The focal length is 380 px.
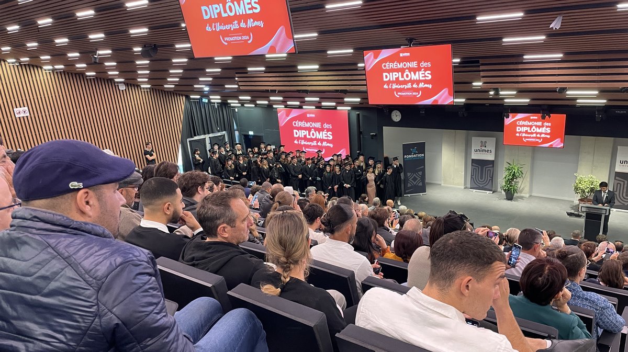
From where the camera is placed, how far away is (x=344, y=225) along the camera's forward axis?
120 inches

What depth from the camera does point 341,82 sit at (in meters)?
9.94

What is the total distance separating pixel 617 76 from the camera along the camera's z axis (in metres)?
6.41

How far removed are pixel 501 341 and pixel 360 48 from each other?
676 centimetres

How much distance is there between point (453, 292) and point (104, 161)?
1327 millimetres

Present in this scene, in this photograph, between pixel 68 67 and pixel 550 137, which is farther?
pixel 68 67

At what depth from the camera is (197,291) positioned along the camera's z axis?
190 centimetres

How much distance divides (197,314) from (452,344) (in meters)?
1.04

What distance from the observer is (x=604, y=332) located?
263cm

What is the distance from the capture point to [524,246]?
12.4 ft

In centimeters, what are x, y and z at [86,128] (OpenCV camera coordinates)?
(-793, -166, 1323)

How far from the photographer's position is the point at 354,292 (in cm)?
232

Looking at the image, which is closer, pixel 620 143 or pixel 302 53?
pixel 302 53

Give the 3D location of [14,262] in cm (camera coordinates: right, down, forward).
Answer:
(-79, 23, 100)

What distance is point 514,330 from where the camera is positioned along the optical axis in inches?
63.1

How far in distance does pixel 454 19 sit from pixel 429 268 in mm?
3842

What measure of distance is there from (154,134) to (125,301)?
15553 millimetres

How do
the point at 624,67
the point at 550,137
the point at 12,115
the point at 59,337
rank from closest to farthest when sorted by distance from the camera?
the point at 59,337 < the point at 624,67 < the point at 550,137 < the point at 12,115

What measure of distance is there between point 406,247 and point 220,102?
1516 centimetres

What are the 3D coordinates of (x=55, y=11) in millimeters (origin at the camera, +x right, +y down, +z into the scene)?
(-4053, -2582, 5953)

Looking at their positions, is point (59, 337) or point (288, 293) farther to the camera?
point (288, 293)

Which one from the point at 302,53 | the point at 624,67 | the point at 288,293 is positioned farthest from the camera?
the point at 302,53

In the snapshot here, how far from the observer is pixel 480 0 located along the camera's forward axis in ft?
14.2
